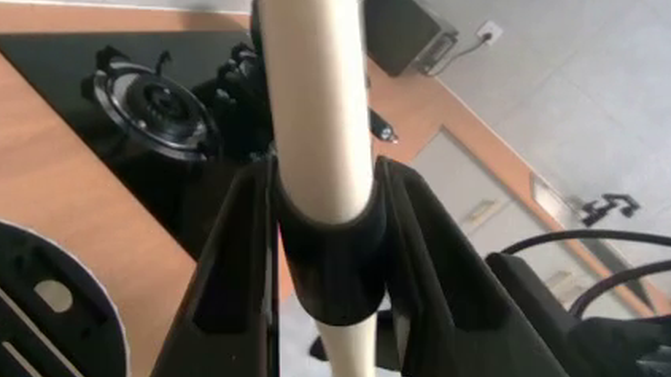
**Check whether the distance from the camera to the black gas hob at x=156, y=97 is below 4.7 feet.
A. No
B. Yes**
B

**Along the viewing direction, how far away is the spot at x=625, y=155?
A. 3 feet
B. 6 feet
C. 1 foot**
B

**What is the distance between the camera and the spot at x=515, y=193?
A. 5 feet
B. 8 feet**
A

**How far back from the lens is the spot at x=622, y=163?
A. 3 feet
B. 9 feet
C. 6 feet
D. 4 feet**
C

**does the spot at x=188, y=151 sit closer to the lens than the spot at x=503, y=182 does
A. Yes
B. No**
A

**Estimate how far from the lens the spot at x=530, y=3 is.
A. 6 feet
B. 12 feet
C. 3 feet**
A

